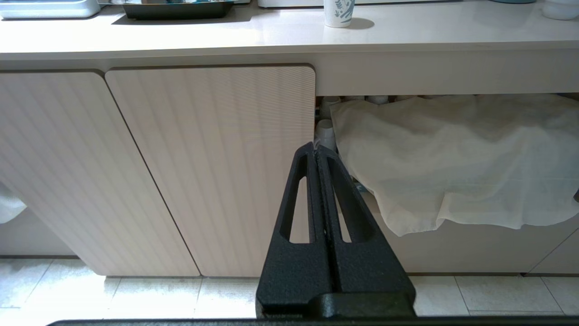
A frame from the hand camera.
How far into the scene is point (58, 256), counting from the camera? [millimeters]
approximately 1230 mm
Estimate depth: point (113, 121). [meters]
approximately 0.63 m
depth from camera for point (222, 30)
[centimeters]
approximately 59 cm
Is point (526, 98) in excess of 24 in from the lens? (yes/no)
yes
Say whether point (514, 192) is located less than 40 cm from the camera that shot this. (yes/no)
no
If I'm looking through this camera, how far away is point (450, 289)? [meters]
approximately 1.08 m
